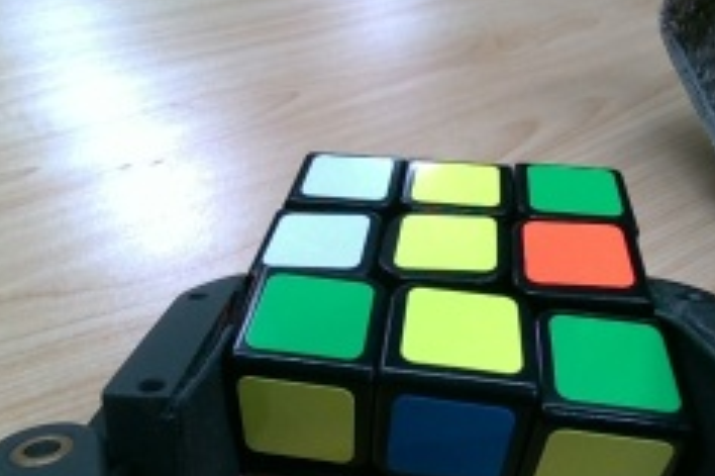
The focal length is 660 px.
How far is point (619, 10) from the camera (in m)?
0.326
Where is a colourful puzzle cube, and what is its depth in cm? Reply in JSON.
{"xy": [458, 398], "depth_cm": 6.9}
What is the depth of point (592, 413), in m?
0.069
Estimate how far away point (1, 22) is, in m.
0.290
